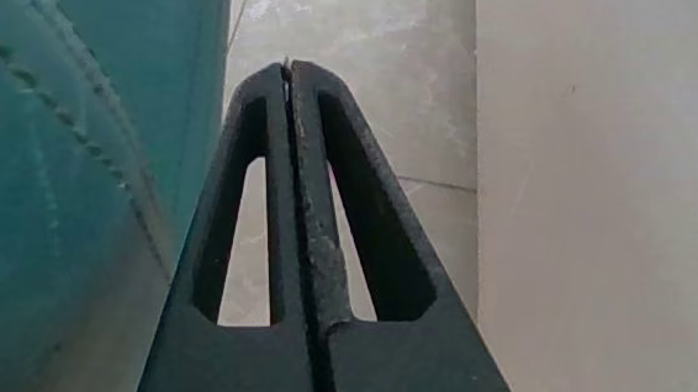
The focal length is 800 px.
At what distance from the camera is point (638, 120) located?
48.7 centimetres

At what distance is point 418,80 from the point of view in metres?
1.243

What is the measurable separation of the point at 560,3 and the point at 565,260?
0.844 ft

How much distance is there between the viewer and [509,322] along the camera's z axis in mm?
716

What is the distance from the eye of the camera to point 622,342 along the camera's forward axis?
464 millimetres

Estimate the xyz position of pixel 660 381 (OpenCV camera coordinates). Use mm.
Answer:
(142, 85, 409)

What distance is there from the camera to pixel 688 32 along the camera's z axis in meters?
0.434

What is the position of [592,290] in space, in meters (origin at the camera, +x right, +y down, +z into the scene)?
(0.145, 0.055, 0.522)

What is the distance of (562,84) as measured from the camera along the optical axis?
2.206 feet

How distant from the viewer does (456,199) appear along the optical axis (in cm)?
108.3

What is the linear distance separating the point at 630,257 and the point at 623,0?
7.12 inches

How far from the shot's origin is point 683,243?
40.6 cm

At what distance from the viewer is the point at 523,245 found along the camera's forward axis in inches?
28.31

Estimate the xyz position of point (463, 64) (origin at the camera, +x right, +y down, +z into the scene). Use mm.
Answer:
(175, -210, 1283)
